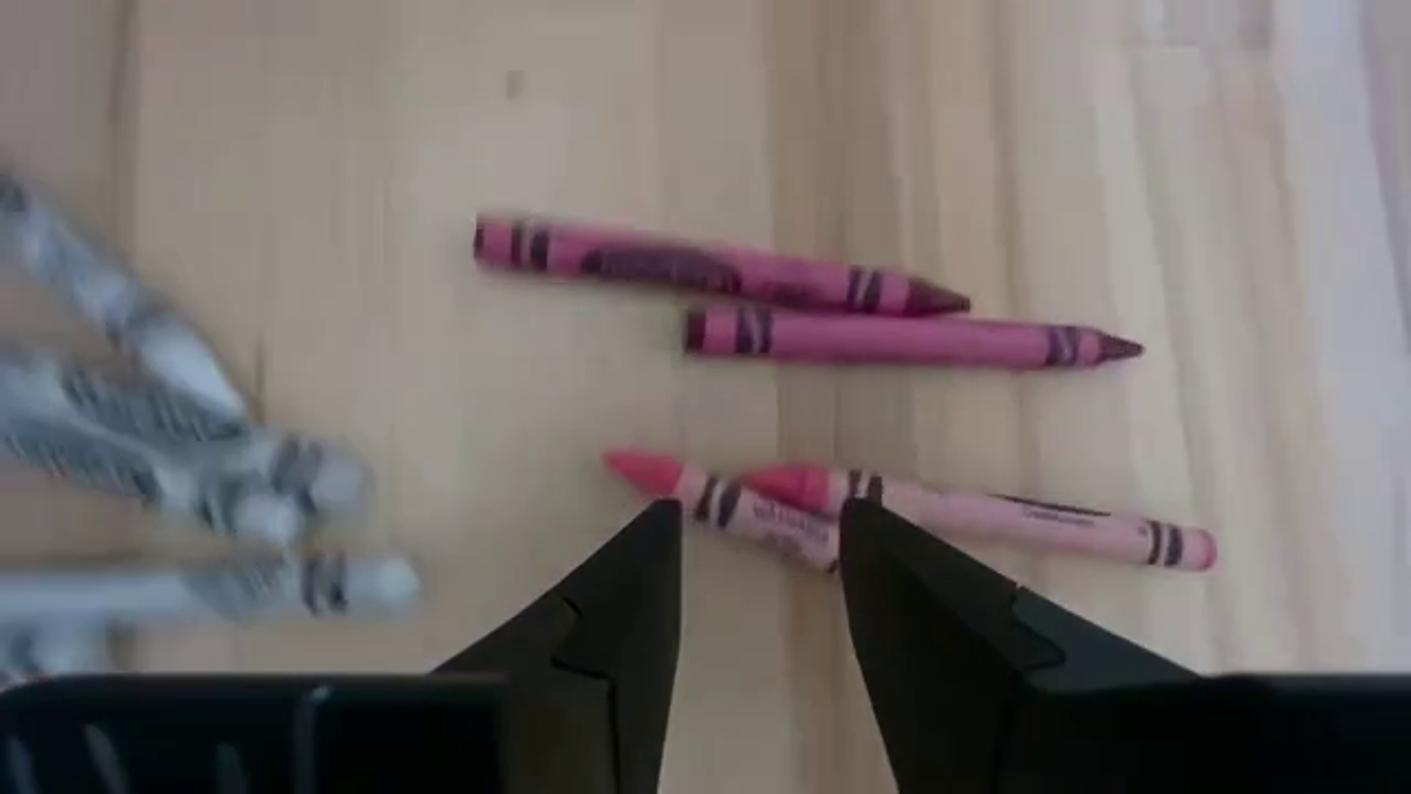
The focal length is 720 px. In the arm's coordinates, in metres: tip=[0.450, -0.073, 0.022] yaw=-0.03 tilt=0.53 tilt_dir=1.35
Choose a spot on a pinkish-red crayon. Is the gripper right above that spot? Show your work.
Pinkish-red crayon: at (521, 243)
Going straight down, the gripper lands at: (753, 522)
Offset right in the image ≈ -0.041 m
Offset up in the image ≈ 0.047 m
Image right, in the arm's axes = (cos(yaw), sin(yaw)) = (cos(-0.03), sin(-0.03)) = (1.000, -0.030)
Image up, in the arm's axes = (-sin(yaw), cos(yaw)) = (0.030, 1.000)
Move = offset right · image right + offset up · image up = -0.041 · (1.000, -0.030) + 0.047 · (0.030, 1.000) = (-0.040, 0.048) m
New position = tip + move = (0.450, -0.073) + (-0.040, 0.048) = (0.410, -0.025) m
Distance to move = √((-0.040)² + 0.048²) = 0.062 m
Lined up (within 0.02 m)? 0.062 ≥ 0.02, so no
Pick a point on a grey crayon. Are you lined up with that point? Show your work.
Grey crayon: at (80, 272)
Going straight down, the gripper lands at: (753, 522)
Offset right in the image ≈ -0.110 m
Offset up in the image ≈ 0.039 m
Image right, in the arm's axes = (cos(yaw), sin(yaw)) = (cos(-0.03), sin(-0.03)) = (1.000, -0.030)
Image up, in the arm's axes = (-sin(yaw), cos(yaw)) = (0.030, 1.000)
Move = offset right · image right + offset up · image up = -0.110 · (1.000, -0.030) + 0.039 · (0.030, 1.000) = (-0.109, 0.042) m
New position = tip + move = (0.450, -0.073) + (-0.109, 0.042) = (0.341, -0.031) m
Distance to move = √((-0.109)² + 0.042²) = 0.117 m
Lined up (within 0.02 m)? 0.117 ≥ 0.02, so no
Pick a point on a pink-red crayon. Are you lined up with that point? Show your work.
Pink-red crayon: at (1037, 526)
Going straight down, the gripper lands at: (753, 522)
Offset right in the image ≈ 0.055 m
Offset up in the image ≈ 0.000 m
Image right, in the arm's axes = (cos(yaw), sin(yaw)) = (cos(-0.03), sin(-0.03)) = (1.000, -0.030)
Image up, in the arm's axes = (-sin(yaw), cos(yaw)) = (0.030, 1.000)
Move = offset right · image right + offset up · image up = 0.055 · (1.000, -0.030) + 0.000 · (0.030, 1.000) = (0.055, -0.002) m
New position = tip + move = (0.450, -0.073) + (0.055, -0.002) = (0.505, -0.075) m
Distance to move = √(0.055² + (-0.002)²) = 0.055 m
Lined up (within 0.02 m)? 0.055 ≥ 0.02, so no
